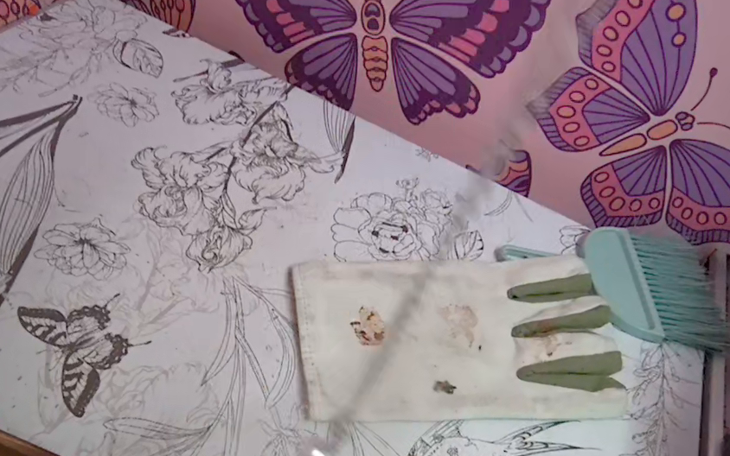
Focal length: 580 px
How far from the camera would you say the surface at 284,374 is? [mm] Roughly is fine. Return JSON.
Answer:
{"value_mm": 389}
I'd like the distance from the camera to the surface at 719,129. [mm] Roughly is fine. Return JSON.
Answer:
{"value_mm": 538}
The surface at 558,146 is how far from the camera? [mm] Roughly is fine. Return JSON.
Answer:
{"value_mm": 605}
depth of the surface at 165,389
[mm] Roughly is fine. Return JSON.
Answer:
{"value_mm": 359}
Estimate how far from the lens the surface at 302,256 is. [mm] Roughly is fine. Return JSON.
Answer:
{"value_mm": 470}
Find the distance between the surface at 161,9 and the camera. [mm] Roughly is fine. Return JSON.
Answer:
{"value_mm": 723}
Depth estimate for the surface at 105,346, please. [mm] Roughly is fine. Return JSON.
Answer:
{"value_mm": 371}
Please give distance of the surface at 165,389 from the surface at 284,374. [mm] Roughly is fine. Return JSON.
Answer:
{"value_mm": 79}
